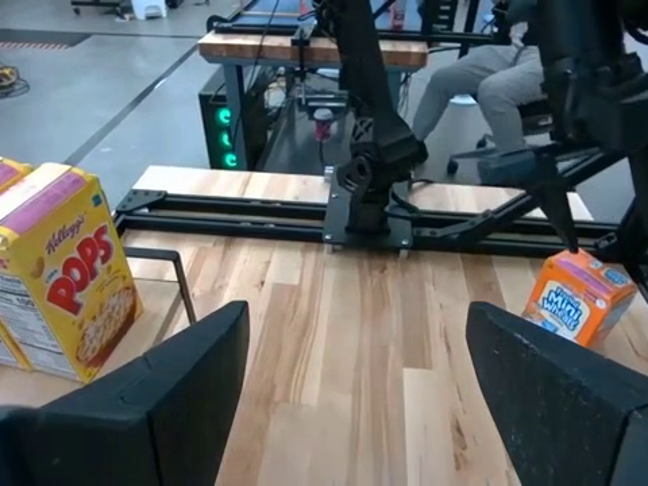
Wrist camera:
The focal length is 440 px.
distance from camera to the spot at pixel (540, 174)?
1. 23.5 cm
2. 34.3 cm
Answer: 2
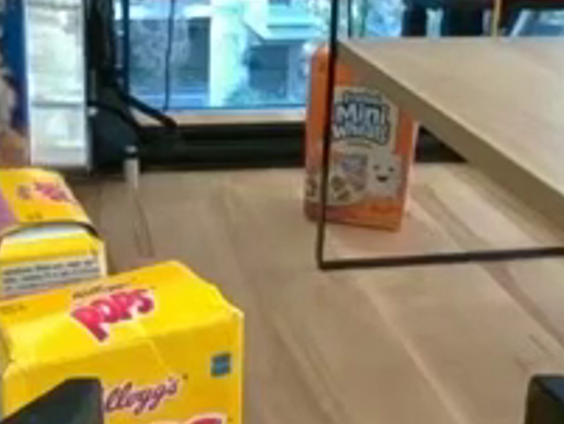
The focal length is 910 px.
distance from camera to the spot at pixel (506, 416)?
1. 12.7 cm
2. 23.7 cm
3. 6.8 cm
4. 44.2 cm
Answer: 4
